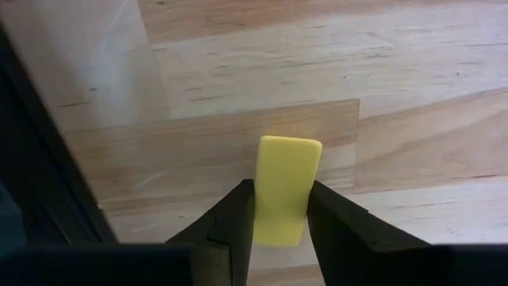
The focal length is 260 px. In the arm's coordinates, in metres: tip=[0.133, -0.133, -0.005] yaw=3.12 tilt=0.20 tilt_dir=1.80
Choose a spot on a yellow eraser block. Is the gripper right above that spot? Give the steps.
Yellow eraser block: at (288, 155)
Going straight down, the gripper lands at: (280, 191)
Offset right in the image ≈ 0.001 m
Offset up in the image ≈ 0.023 m
Image right, in the arm's axes = (cos(yaw), sin(yaw)) = (cos(3.12), sin(3.12)) = (-1.000, 0.022)
Image up, in the arm's axes = (-sin(yaw), cos(yaw)) = (-0.022, -1.000)
Move = offset right × image right + offset up × image up = 0.001 × (-1.000, 0.022) + 0.023 × (-0.022, -1.000) = (-0.002, -0.023) m
Goal = tip + move = (0.133, -0.133) + (-0.002, -0.023) = (0.131, -0.156) m
Distance to move = √((-0.002)² + (-0.023)²) = 0.023 m
Lined up (within 0.02 m)? 0.023 ≥ 0.02, so no
